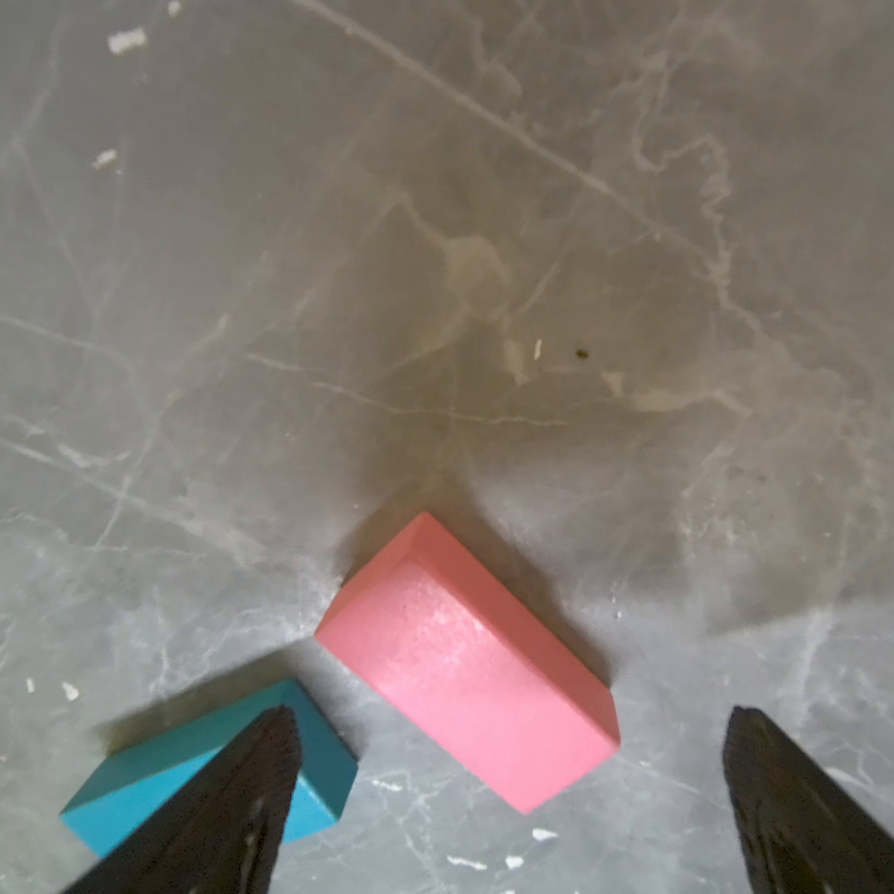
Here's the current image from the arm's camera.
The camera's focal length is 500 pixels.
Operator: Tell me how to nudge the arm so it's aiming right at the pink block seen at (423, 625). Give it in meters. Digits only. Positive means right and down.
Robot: [-0.015, -0.018]
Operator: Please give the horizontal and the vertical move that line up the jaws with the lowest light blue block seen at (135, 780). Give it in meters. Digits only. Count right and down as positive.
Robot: [-0.082, +0.023]
